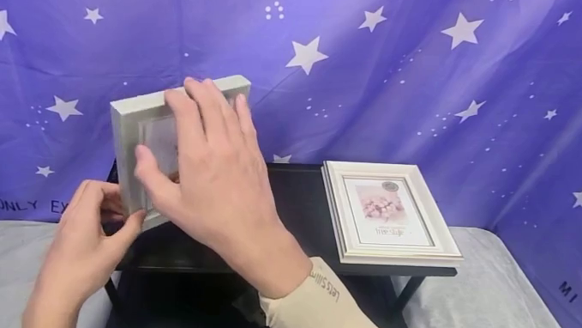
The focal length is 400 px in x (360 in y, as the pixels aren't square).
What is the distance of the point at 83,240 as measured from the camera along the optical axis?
1.198 feet

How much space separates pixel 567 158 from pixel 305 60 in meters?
0.483

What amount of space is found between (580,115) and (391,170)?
0.309m

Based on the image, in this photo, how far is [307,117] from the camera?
0.598 m

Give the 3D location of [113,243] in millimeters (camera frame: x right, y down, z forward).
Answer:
(-183, 90, 392)

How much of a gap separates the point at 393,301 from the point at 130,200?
0.470 metres

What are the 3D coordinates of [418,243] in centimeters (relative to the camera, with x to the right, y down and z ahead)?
(16.3, 11.3, 52.1)

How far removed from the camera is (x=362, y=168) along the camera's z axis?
62.8cm

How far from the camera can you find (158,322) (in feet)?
1.927

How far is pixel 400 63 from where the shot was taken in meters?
0.615

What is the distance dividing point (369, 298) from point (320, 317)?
0.365 metres

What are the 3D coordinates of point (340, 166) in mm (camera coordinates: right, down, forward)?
(75, 5, 622)

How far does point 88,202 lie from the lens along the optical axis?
385 mm

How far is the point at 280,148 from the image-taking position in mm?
637

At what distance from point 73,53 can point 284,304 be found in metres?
0.434

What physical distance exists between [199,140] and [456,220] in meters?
0.671

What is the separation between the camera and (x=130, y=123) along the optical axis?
346 millimetres

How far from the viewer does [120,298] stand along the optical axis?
0.604m
